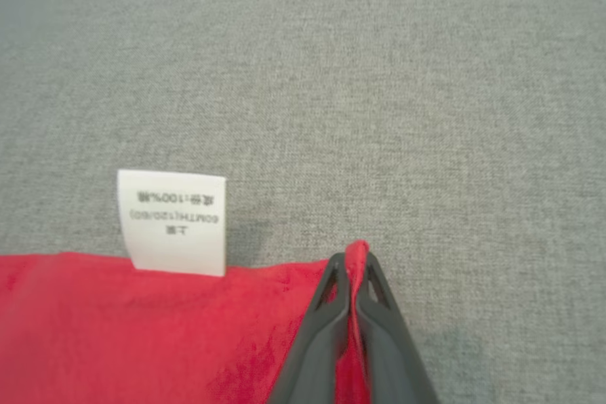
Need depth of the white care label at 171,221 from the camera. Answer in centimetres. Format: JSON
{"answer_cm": 8.9}

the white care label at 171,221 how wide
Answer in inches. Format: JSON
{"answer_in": 1.1}

